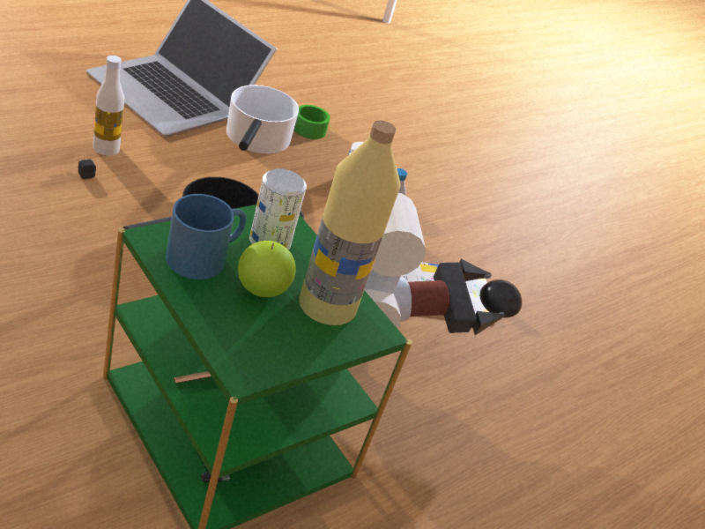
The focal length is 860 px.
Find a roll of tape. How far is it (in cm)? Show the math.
Location: (312, 122)
Edges: (297, 118), (328, 125)
Size in pixels = sqrt((328 - 297)**2 + (125 - 118)**2) = 32 px
True size ~ 8.2 cm
Depth = focal length * true size / size in pixels = 860 * 8.2 / 32 = 220.4 cm
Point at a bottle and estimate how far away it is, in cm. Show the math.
Location: (352, 229)
Edges: (323, 212), (384, 232)
Size in pixels = sqrt((384 - 323)**2 + (232 - 212)**2) = 64 px
True size ~ 8.5 cm
Depth = focal length * true size / size in pixels = 860 * 8.5 / 64 = 114.2 cm
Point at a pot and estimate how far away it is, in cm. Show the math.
Location: (263, 109)
Edges: (228, 114), (294, 124)
Size in pixels = sqrt((294 - 228)**2 + (124 - 114)**2) = 67 px
True size ~ 16.4 cm
Depth = focal length * true size / size in pixels = 860 * 16.4 / 67 = 210.5 cm
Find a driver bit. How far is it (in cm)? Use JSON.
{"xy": [191, 376], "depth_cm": 130.8}
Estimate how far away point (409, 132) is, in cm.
241.5
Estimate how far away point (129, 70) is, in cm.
226.4
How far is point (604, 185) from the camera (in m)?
2.466
